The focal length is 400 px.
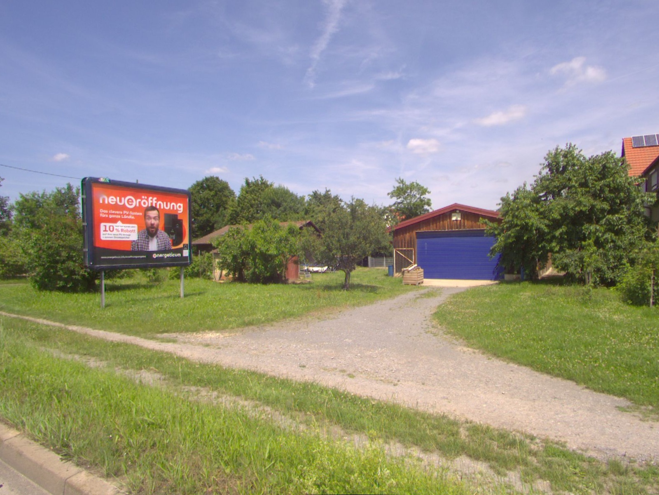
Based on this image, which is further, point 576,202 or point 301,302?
point 576,202

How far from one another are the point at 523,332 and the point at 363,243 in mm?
10916

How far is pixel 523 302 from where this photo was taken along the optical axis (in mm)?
13515

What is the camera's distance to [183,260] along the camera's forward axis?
52.4ft

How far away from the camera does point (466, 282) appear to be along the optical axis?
26.0 meters

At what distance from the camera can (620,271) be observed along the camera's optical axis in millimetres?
16937

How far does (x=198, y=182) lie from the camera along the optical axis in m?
61.5

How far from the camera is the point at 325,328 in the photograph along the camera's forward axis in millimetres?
10662

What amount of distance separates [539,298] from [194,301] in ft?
41.4

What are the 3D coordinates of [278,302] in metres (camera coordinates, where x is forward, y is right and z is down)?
(14.45, -1.79, 1.88)

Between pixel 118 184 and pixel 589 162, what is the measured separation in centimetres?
1999

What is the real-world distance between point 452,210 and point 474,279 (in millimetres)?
4709

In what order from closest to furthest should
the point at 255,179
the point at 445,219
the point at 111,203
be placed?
the point at 111,203, the point at 445,219, the point at 255,179

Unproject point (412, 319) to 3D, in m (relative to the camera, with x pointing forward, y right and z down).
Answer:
(11.89, 2.46, 2.07)

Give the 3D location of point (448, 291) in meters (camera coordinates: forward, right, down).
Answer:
(20.92, 6.26, 2.23)

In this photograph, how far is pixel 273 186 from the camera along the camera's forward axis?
53.3 metres

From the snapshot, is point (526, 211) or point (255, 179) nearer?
point (526, 211)

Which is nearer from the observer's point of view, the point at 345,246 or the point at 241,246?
the point at 345,246

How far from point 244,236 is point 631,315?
18506 mm

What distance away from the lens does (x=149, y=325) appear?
10563 mm

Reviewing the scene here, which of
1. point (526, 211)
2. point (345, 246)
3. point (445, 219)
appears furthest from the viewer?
point (445, 219)

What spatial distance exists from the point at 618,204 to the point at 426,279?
12.5 m

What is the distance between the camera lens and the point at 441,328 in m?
10.3
